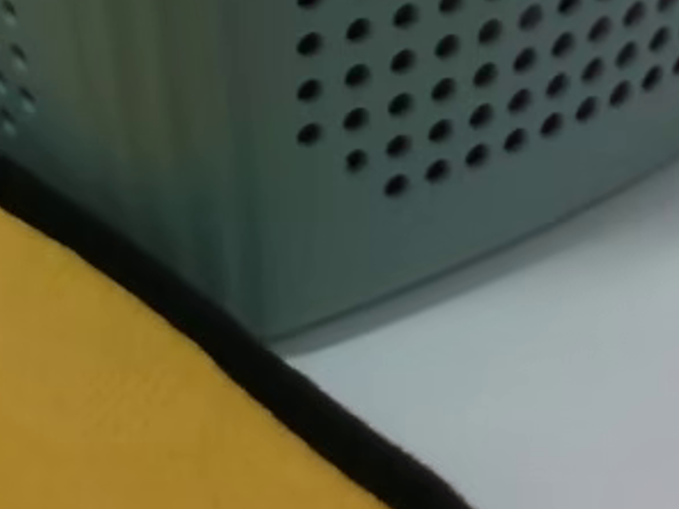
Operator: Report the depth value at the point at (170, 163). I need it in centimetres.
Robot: Around 27.9 centimetres.
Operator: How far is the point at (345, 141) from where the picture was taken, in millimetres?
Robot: Around 290 millimetres.
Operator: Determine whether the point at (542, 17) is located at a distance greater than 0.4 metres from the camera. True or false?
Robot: False.
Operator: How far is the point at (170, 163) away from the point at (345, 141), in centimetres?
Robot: Around 3.8 centimetres.
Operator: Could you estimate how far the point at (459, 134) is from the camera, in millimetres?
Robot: Around 309 millimetres.
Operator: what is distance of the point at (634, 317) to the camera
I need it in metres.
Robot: Around 0.330 metres.
